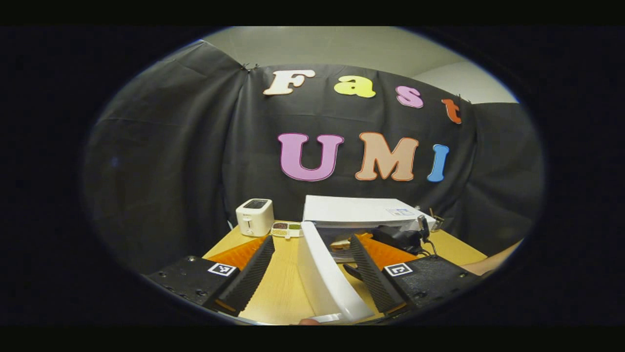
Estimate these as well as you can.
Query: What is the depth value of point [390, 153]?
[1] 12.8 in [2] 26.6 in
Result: 2
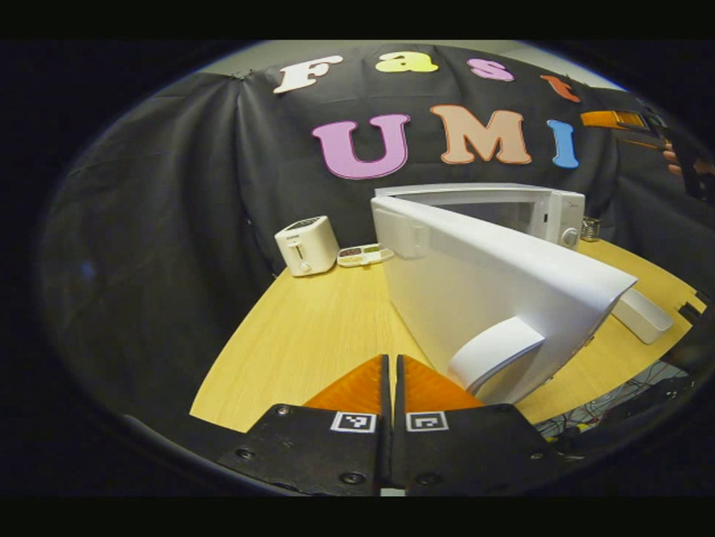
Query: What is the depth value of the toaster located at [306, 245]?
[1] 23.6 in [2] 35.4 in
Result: 1
